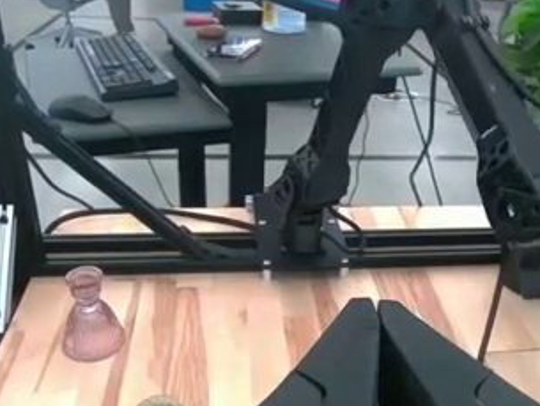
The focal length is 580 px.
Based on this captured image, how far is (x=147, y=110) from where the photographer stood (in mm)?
1182

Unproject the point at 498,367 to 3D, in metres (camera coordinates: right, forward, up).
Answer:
(0.240, 0.577, -0.173)

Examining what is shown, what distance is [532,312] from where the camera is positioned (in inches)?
28.78

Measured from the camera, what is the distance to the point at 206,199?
1764 mm

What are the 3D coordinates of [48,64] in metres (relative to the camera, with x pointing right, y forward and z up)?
(-0.523, 1.427, 0.328)

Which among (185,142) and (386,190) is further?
(386,190)

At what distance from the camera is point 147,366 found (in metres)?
0.643

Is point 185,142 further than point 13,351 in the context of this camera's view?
Yes

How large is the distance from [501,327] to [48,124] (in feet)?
2.002

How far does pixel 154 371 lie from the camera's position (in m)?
0.638

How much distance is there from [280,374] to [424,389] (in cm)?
59.1

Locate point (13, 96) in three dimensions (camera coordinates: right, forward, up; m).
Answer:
(-0.289, 0.681, 0.120)

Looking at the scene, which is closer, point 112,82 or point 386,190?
point 112,82

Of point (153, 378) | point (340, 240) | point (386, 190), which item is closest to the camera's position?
point (153, 378)

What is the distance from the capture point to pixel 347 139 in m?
0.688

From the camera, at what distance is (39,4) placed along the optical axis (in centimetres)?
496.4

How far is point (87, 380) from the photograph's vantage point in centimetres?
62.4

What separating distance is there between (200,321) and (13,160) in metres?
0.295

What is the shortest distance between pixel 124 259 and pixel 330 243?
0.286 metres

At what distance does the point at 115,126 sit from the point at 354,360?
1.079 m

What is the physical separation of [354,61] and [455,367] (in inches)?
22.33

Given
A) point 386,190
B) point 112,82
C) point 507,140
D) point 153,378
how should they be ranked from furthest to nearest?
point 386,190 → point 112,82 → point 153,378 → point 507,140

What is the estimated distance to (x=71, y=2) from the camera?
193.90 inches
